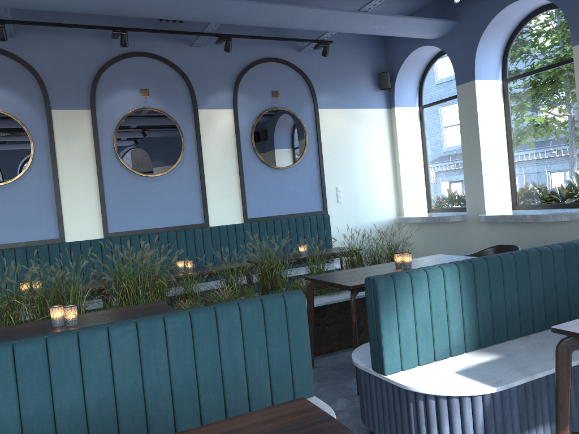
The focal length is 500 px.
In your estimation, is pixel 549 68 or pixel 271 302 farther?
pixel 549 68

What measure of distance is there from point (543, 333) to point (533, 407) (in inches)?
28.9

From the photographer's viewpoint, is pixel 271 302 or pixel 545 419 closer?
pixel 271 302

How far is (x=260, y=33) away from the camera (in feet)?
22.6

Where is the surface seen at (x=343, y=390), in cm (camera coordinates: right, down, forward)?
(38, 124, 357)

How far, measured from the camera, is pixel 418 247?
753cm

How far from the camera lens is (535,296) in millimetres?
3009

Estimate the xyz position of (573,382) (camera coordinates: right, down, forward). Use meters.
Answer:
(1.43, 0.84, 2.53)

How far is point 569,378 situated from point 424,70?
6.46 metres

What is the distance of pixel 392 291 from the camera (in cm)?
256

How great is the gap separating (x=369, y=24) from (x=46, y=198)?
4.27 metres

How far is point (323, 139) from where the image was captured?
729 cm

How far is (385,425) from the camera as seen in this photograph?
2.61m

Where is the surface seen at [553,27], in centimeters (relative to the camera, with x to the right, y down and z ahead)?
(305, -219, 579)

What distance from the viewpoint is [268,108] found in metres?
6.92

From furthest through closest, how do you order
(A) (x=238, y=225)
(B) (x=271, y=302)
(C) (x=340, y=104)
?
(C) (x=340, y=104), (A) (x=238, y=225), (B) (x=271, y=302)

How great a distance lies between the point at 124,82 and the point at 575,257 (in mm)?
5175

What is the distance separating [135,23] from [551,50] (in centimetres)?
497

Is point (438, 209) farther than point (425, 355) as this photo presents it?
Yes

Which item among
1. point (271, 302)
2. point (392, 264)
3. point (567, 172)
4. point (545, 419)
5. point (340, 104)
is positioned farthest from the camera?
point (340, 104)

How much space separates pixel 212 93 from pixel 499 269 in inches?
186

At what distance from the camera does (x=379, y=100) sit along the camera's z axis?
773cm

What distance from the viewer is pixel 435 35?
6588mm
